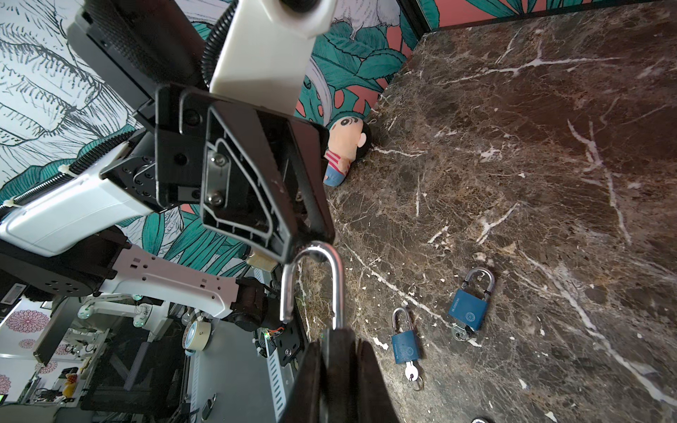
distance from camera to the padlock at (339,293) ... 8.7 cm
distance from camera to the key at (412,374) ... 32.1 cm
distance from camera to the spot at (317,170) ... 11.7 cm
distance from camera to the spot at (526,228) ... 30.2 cm
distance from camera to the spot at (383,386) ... 6.7 cm
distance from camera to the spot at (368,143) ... 57.6 cm
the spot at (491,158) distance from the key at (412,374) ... 32.3 cm
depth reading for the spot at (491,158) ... 37.2 cm
